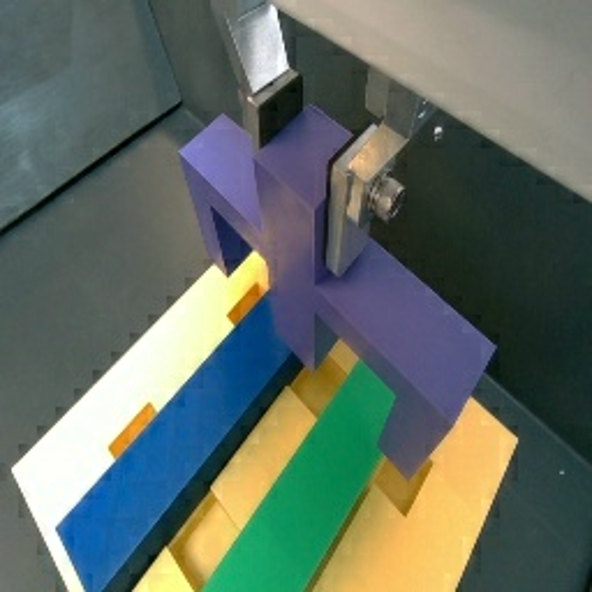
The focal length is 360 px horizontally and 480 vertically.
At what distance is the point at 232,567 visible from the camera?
17.7 cm

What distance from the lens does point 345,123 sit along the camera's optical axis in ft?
1.071

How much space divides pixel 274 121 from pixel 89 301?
28.2 centimetres

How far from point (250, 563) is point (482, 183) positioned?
244 millimetres

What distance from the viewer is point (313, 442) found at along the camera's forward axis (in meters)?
0.205

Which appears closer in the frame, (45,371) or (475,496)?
(475,496)

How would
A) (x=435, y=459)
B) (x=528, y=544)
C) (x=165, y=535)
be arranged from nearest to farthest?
(x=165, y=535) → (x=435, y=459) → (x=528, y=544)

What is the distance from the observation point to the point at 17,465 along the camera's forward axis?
0.732ft

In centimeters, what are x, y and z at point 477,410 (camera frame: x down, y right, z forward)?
(5.8, 12.6, 24.0)

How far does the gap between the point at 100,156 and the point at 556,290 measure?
0.461 meters

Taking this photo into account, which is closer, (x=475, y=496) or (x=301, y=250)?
(x=301, y=250)

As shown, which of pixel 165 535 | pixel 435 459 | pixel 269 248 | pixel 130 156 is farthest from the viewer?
pixel 130 156

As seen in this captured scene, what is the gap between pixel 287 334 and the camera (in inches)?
7.80

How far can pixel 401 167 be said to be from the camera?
0.305 m

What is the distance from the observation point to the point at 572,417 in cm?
27.3

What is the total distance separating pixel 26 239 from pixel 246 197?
327mm

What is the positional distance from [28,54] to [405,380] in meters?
0.473

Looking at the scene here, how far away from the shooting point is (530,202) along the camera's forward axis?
24.6 centimetres

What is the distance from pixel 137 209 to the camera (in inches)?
15.48

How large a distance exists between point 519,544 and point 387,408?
0.454 ft

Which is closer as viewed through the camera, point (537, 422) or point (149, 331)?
point (149, 331)

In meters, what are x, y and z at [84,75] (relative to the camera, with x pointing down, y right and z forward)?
(-0.193, -0.239, 0.416)

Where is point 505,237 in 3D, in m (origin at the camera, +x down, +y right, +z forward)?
(-0.033, 0.159, 0.264)
